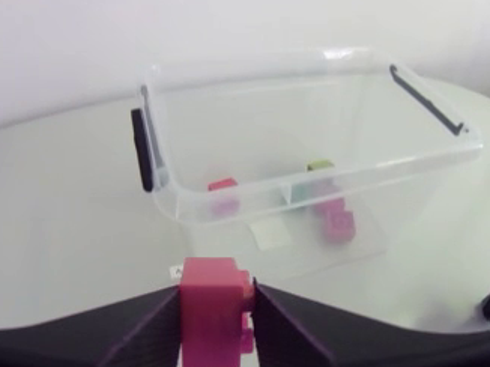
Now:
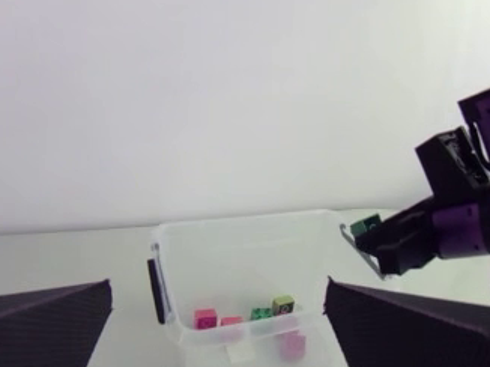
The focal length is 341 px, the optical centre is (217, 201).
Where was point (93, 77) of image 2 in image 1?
out of view
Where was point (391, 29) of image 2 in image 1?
out of view
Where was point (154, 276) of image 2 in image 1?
[139, 128]
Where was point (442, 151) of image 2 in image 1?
moved
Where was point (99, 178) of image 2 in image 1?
[82, 45]
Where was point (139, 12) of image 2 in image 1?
out of view
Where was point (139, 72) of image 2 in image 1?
out of view
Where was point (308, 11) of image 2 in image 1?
out of view
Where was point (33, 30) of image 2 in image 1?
out of view
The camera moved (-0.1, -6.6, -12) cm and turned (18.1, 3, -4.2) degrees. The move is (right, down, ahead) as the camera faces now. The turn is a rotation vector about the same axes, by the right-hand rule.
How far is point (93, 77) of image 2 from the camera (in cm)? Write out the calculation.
Same point in image 1: out of view, so can't triangulate
Depth: about 57.1 cm
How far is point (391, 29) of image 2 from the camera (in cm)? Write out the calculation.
Same point in image 1: out of view, so can't triangulate
Depth: about 66.4 cm
